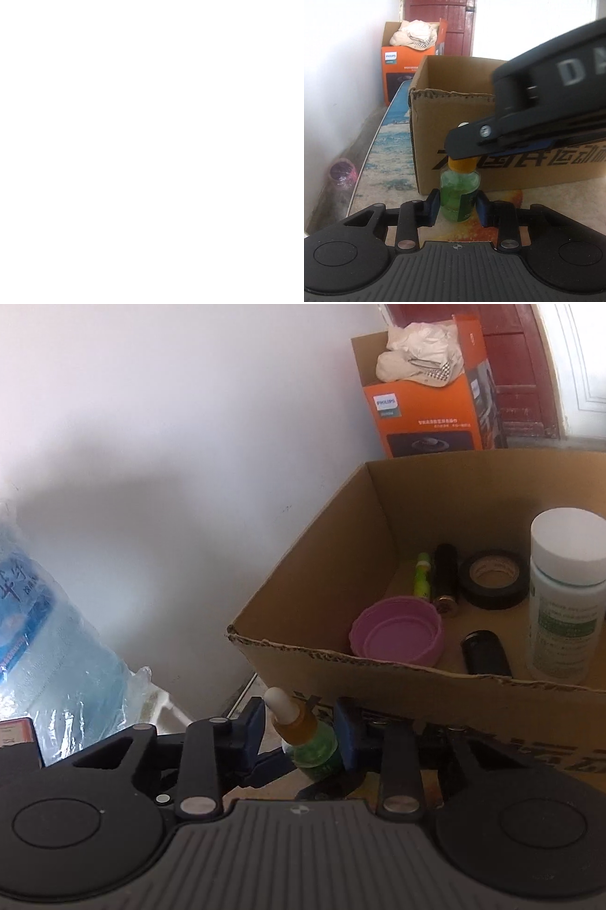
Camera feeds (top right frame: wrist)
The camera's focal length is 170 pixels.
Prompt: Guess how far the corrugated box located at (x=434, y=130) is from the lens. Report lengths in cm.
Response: Around 12.5 cm.

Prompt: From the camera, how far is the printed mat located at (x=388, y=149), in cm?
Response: Close to 23.3 cm.

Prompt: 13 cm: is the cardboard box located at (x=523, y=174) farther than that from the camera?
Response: Yes.

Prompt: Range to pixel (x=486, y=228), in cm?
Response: Looks like 15.0 cm.

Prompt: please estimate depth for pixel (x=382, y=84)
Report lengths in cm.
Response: Somewhere near 121.1 cm.

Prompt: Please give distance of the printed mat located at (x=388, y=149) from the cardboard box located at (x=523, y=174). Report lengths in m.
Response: About 0.179 m, straight-line.

